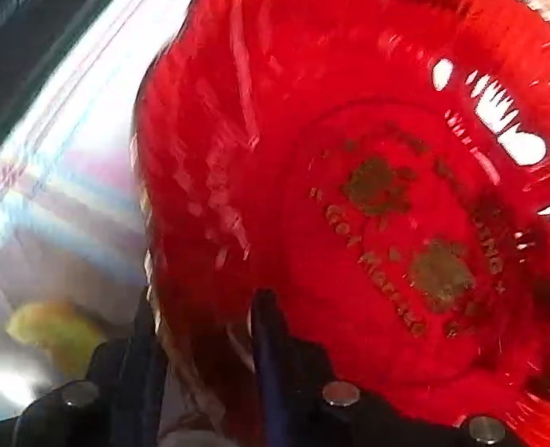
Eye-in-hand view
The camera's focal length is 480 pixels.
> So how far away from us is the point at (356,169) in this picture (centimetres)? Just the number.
16.9
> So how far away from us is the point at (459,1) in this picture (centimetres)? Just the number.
17.2
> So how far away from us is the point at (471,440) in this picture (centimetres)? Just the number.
7.2
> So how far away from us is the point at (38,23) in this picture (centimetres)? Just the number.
15.0
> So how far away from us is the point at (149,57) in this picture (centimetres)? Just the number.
16.0
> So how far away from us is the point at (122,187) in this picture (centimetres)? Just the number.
14.2
